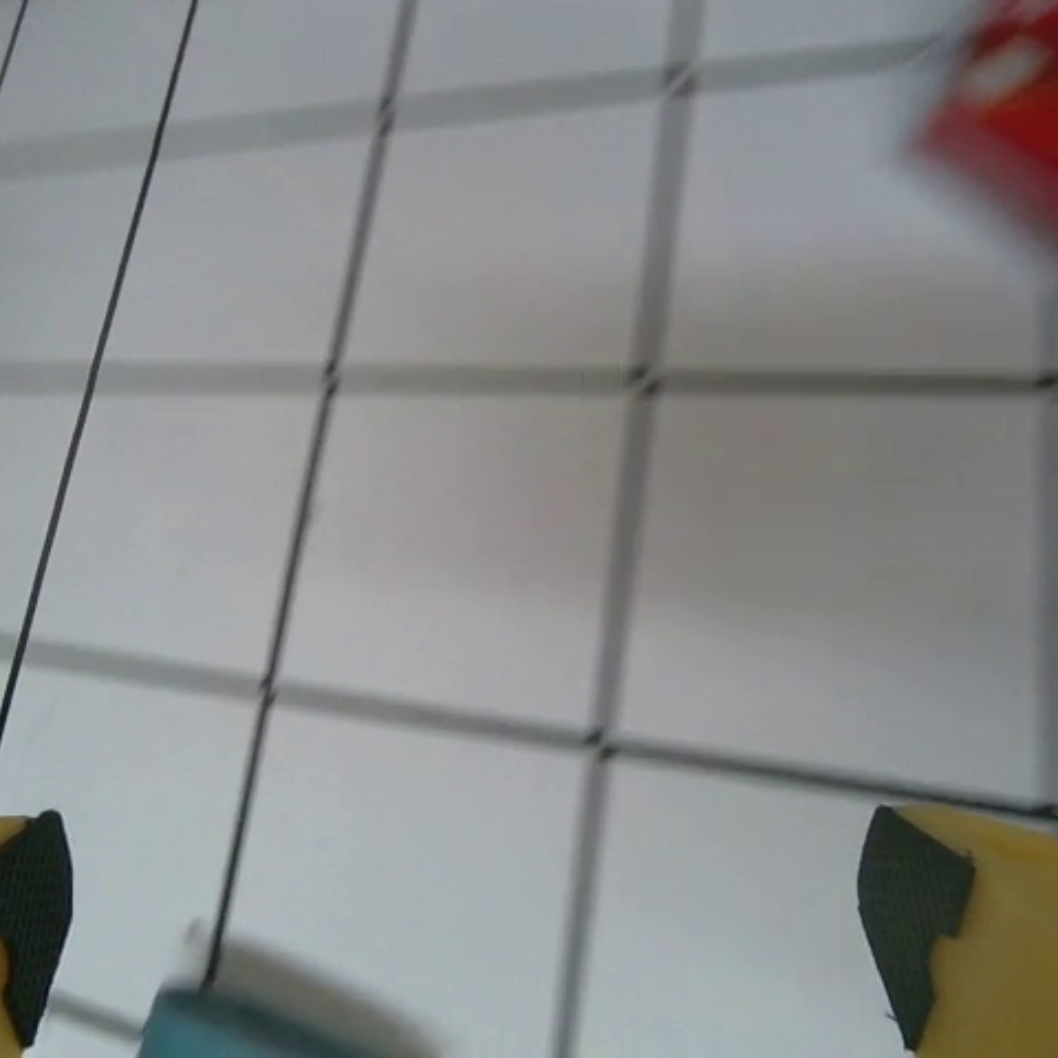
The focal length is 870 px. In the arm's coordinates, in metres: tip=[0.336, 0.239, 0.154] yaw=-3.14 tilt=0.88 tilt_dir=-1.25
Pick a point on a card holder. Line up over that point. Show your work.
Card holder: pixel (267, 1026)
Going straight down, the gripper lands at: (657, 860)
Offset right in the image ≈ -0.102 m
Offset up in the image ≈ -0.040 m
Image right, in the arm's axes = (cos(yaw), sin(yaw)) = (cos(-3.14), sin(-3.14)) = (-1.000, -0.002)
Image up, in the arm's axes = (-sin(yaw), cos(yaw)) = (0.002, -1.000)
Move = offset right × image right + offset up × image up = -0.102 × (-1.000, -0.002) + (-0.040) × (0.002, -1.000) = (0.102, 0.040) m
Goal = tip + move = (0.336, 0.239) + (0.102, 0.040) = (0.438, 0.279) m
Distance to move = √(0.102² + 0.040²) = 0.110 m
Lined up already (within 0.02 m)? 0.110 ≥ 0.02, so no
